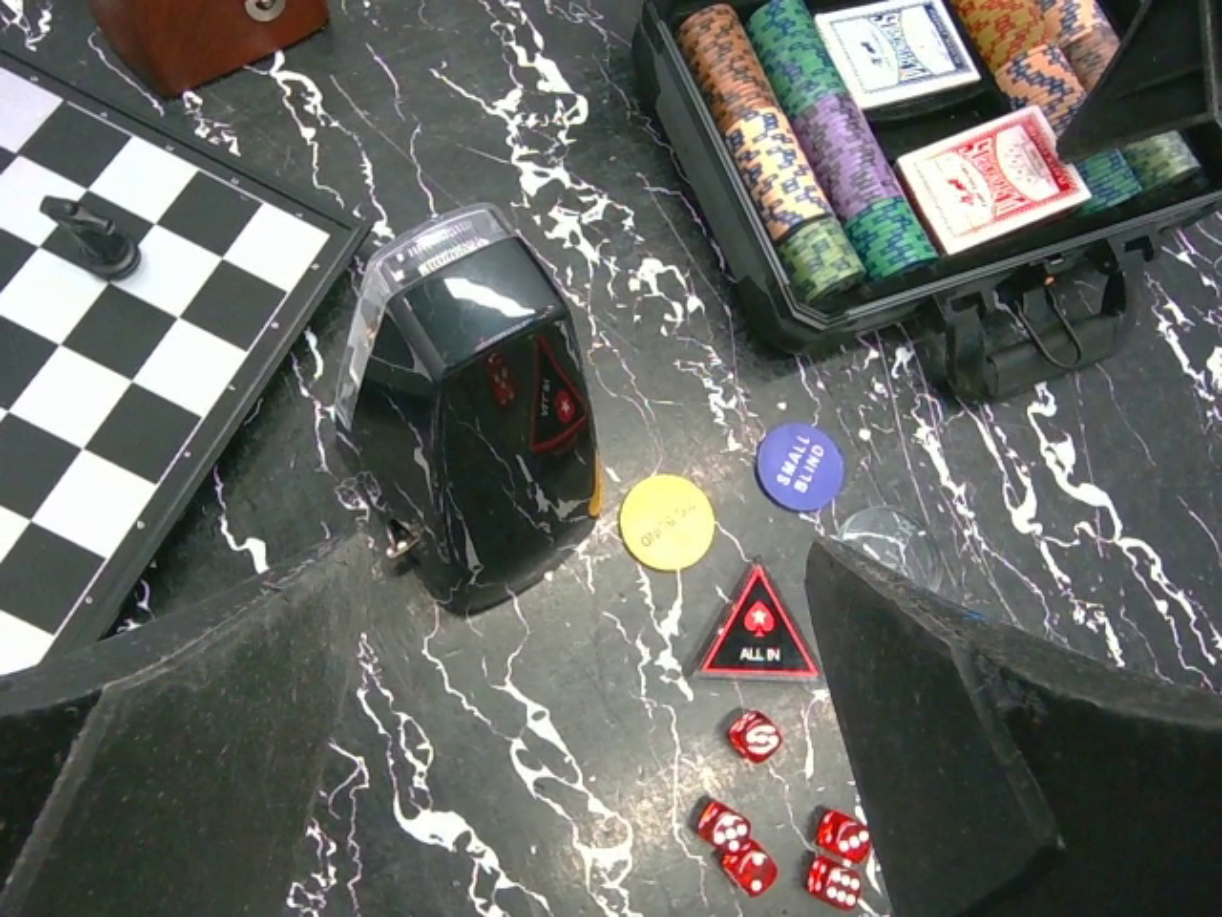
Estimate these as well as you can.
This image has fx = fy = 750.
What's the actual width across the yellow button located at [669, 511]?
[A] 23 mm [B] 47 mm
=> [B]
